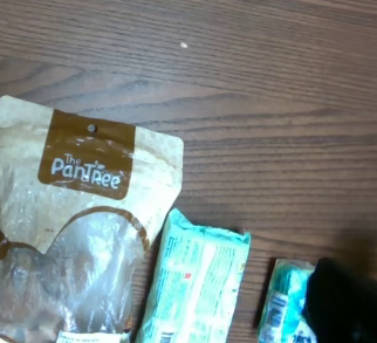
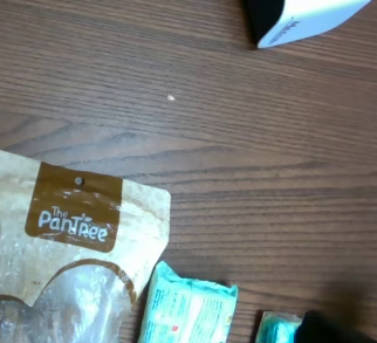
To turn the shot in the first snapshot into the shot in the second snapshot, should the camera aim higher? yes
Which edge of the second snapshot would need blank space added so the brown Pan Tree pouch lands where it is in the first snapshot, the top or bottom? bottom
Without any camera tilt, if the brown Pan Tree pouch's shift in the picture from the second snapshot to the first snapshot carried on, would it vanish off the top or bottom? top
